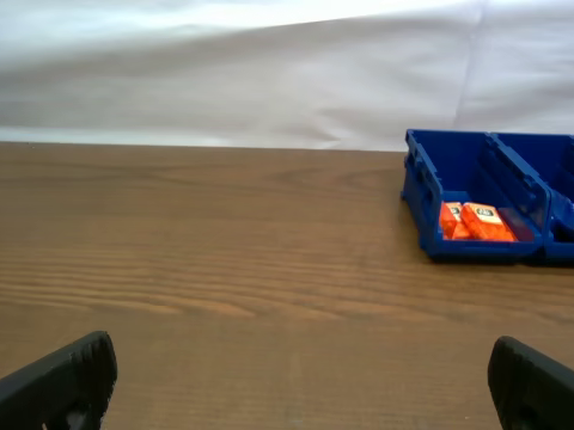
In camera coordinates, the orange candies at (x=470, y=221) have a depth of 384mm.
The real-world width of the tray at (x=482, y=161) is close to 149mm.
The segment joining the orange candies at (x=470, y=221) and the tray at (x=482, y=161) has a length of 110mm.
The picture puts the tray at (x=482, y=161) at a depth of 456mm.
